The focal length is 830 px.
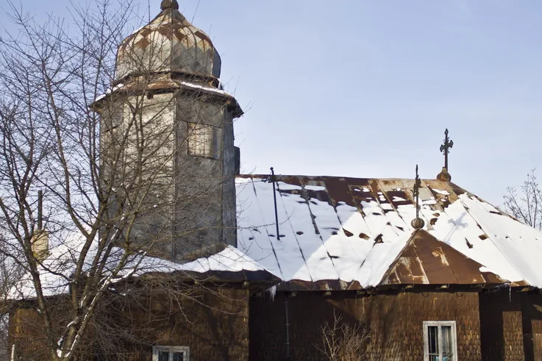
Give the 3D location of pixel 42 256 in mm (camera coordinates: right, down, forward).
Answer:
(-4207, 1397, 15394)

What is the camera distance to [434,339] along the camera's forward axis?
2029cm

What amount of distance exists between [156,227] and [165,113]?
287 centimetres

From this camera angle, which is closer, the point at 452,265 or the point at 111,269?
the point at 111,269

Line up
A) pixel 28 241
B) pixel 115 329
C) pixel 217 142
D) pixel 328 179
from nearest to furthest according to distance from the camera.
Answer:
pixel 28 241 → pixel 115 329 → pixel 217 142 → pixel 328 179

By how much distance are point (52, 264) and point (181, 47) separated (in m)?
7.09

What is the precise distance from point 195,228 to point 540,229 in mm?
28100

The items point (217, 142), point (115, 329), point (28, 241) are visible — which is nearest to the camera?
point (28, 241)

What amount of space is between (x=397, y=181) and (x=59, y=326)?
1306cm

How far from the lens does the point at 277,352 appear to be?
69.0 feet

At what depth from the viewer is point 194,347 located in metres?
19.1

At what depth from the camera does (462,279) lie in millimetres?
20158

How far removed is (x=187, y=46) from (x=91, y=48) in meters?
5.16

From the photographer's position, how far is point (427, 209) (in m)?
24.6

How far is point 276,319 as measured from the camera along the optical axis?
69.6ft

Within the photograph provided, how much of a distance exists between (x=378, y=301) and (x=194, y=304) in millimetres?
4868

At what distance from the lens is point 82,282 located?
15.5 m

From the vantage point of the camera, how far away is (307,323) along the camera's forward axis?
21.3 meters

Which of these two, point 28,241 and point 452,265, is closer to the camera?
point 28,241

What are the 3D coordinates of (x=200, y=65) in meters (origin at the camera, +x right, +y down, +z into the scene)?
(-1.79, -2.93, 21.35)

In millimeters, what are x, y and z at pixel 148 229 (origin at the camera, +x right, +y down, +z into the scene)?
(-2765, 1103, 18912)

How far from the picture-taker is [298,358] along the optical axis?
21.1m
